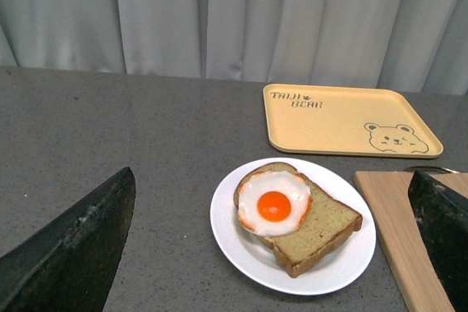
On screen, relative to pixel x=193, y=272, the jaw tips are higher.
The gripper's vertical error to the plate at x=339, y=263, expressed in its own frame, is 250 mm down.
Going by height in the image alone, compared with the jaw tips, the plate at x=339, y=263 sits lower.
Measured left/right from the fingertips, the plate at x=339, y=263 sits 103 mm right.
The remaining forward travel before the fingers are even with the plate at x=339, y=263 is 157 mm.
